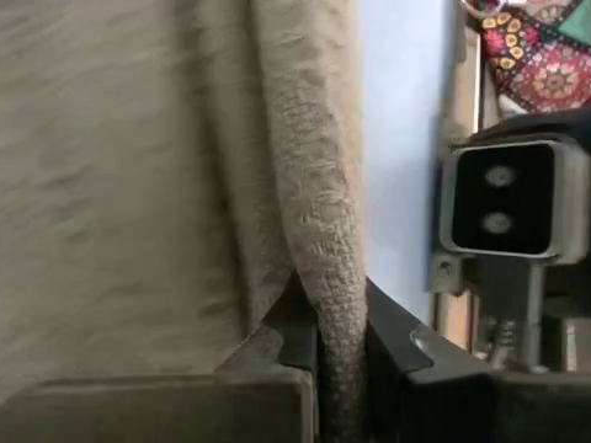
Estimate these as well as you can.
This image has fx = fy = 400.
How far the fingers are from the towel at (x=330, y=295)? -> 3.1 cm
